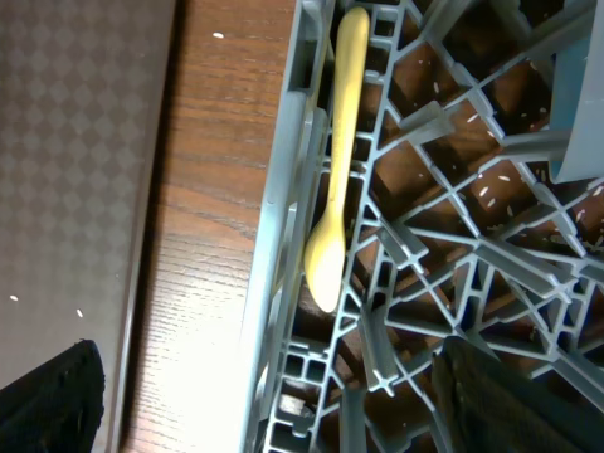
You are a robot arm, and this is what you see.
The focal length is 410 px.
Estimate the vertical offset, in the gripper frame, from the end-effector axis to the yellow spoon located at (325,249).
Move 33 millimeters down.
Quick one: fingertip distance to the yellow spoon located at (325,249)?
I'd put it at 132 millimeters.
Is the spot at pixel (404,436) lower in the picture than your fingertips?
Yes.
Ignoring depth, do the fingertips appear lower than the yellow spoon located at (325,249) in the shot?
Yes.
